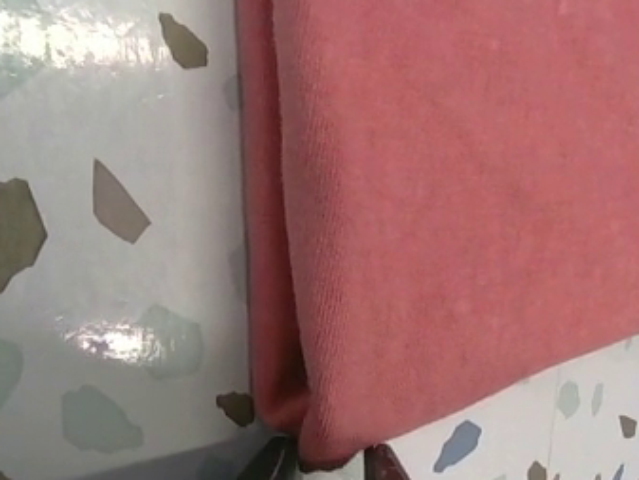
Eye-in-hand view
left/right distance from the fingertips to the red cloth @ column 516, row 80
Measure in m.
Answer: 0.040 m right
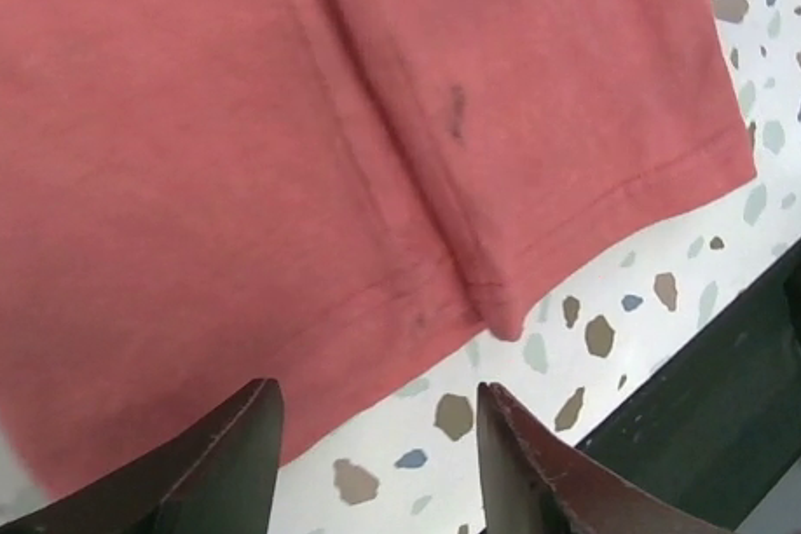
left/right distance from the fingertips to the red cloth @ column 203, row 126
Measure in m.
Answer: 0.043 m left
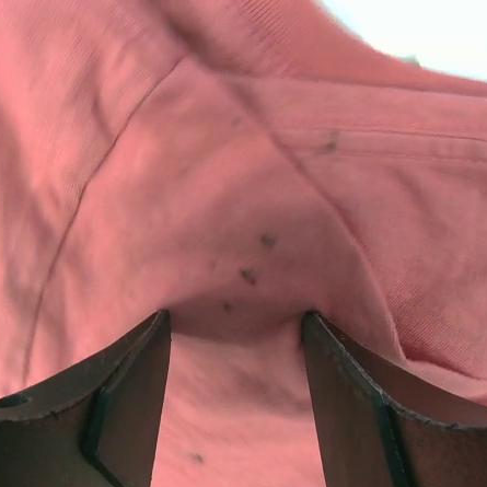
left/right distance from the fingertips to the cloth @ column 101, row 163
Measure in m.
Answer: 0.042 m left
